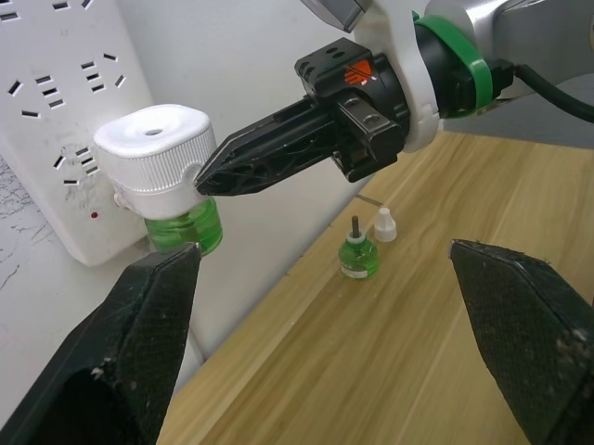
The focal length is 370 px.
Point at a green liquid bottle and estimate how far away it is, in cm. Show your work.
Location: (357, 254)
Edge pixels: (358, 226), (358, 278)
Apparent size = 278 - 226 = 52 px
Actual size ≈ 6.2 cm
Depth = focal length × actual size / apparent size = 370 × 6.2 / 52 = 44.1 cm
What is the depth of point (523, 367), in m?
0.071
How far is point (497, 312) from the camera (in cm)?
8.0
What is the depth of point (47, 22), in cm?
17.9
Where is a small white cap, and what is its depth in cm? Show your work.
Location: (384, 226)
Edge pixels: (383, 207), (386, 242)
Apparent size = √((386 - 383)² + (242 - 207)²) = 35 px
Actual size ≈ 4.4 cm
Depth = focal length × actual size / apparent size = 370 × 4.4 / 35 = 46.5 cm
